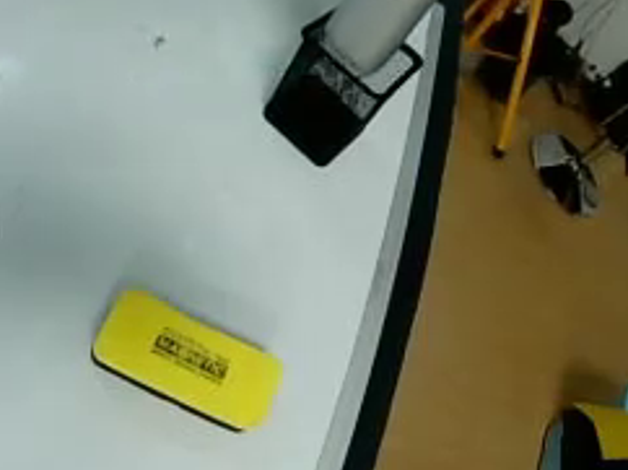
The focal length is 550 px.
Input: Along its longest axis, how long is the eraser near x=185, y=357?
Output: about 0.112 meters
